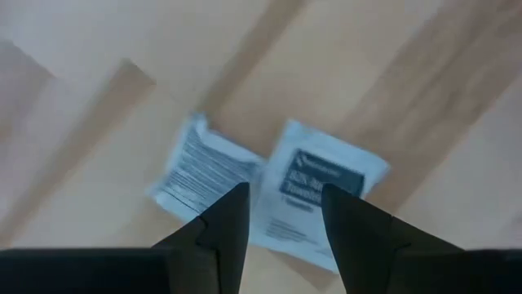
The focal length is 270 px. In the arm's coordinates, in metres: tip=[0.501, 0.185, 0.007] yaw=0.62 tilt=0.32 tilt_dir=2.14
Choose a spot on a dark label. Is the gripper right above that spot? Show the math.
Dark label: pixel (312, 171)
Going straight down, the gripper lands at: (286, 190)
Error right in the image ≈ 0.012 m
Error up in the image ≈ 0.008 m
Image right, in the arm's axes = (cos(yaw), sin(yaw)) = (cos(0.62), sin(0.62)) = (0.814, 0.581)
Image up, in the arm's axes = (-sin(yaw), cos(yaw)) = (-0.581, 0.814)
Move = error right × image right + error up × image up = 0.012 × (0.814, 0.581) + 0.008 × (-0.581, 0.814) = (0.005, 0.013) m
Goal = tip + move = (0.501, 0.185) + (0.005, 0.013) = (0.506, 0.198) m
Distance to move = √(0.005² + 0.013²) = 0.014 m
Lined up (within 0.02 m)? 0.014 < 0.02, so yes
